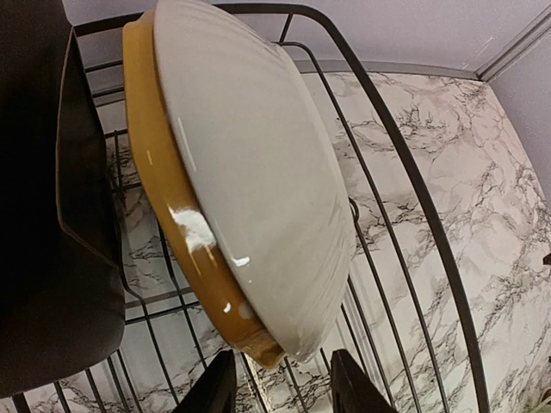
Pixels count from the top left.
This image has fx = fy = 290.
1. Would you say the spot at pixel column 411, row 45 lies more than 20 cm from where the camera is?
yep
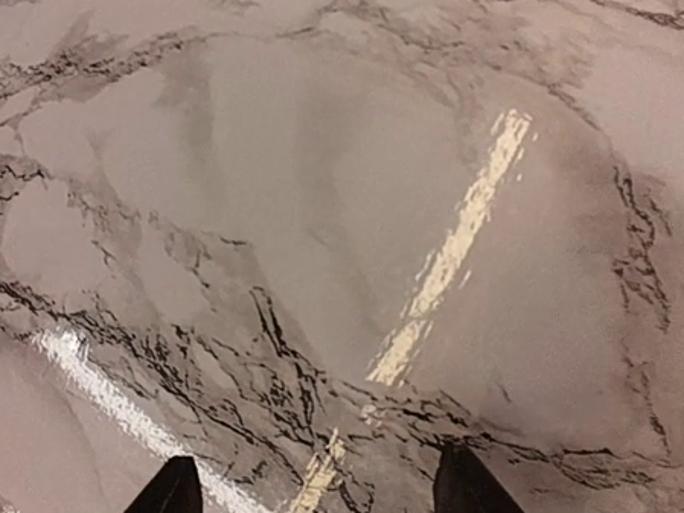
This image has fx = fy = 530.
2. Would you say the spot at pixel column 564, row 341 lies more than 20 cm from where the camera is?
nope
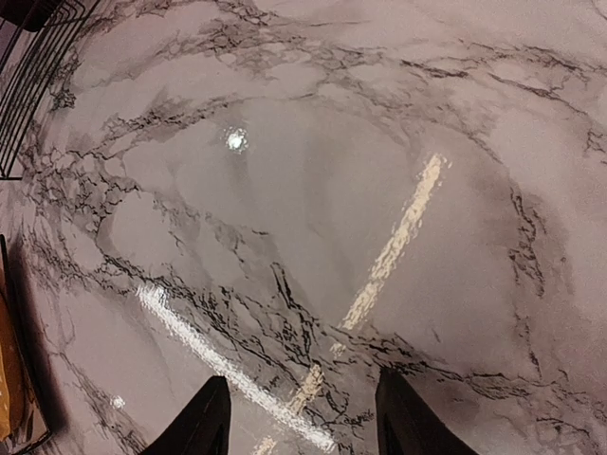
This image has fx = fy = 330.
3. Would you say the spot at pixel column 174, row 383 lies more than 9 cm from where the camera is?
yep
